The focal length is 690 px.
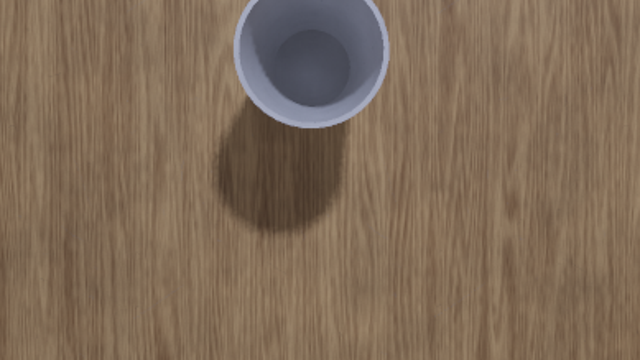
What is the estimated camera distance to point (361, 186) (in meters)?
0.499

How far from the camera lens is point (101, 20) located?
489mm

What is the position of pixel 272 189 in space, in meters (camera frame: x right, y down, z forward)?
(-0.034, 0.007, 0.498)

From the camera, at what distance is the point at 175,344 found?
0.505 meters

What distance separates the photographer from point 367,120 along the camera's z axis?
495 millimetres

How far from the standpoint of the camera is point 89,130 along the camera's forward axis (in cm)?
49.4

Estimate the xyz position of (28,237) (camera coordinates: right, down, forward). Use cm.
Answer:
(-20.9, 4.1, 49.9)

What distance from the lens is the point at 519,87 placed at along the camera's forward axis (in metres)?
0.495

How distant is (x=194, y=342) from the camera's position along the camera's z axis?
506mm

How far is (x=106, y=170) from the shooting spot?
496mm
